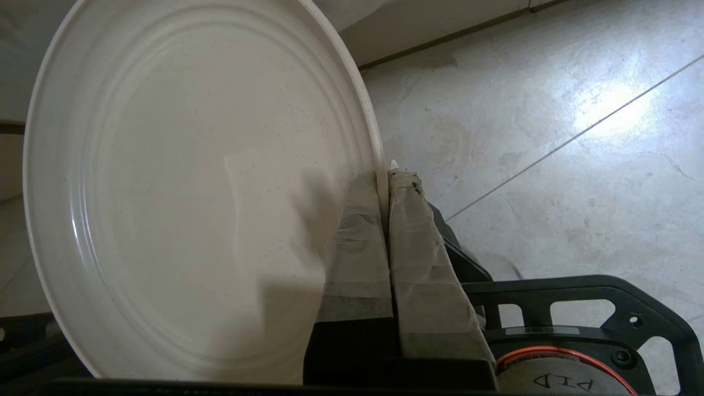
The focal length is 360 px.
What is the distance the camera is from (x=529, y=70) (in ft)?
1.982

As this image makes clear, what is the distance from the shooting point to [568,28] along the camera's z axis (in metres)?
0.575

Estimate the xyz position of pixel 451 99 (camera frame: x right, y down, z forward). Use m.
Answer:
(0.181, -0.188, 0.661)

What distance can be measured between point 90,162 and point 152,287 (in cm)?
7.5

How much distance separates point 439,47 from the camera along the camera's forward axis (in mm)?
654

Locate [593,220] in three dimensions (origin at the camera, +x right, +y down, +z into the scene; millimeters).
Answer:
(402, 36, 589)

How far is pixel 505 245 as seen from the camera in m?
0.649

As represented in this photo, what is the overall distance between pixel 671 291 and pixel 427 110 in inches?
19.64

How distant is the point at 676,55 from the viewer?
52.8 cm

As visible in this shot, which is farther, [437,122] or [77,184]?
[437,122]

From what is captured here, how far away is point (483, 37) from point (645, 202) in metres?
0.384

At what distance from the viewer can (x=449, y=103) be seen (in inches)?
26.08

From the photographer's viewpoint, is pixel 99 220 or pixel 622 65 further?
pixel 622 65

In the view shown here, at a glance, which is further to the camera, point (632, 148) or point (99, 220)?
point (632, 148)

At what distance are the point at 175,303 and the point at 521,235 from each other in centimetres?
59.6

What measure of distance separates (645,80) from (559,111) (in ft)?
0.407

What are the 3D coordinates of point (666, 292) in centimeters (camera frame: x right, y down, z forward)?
(49.9, 14.9, 56.0)

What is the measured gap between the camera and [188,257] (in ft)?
0.640

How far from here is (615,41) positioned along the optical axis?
55.4cm

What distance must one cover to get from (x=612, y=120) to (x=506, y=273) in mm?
310

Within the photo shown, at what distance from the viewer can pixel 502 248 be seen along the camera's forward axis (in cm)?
65.1
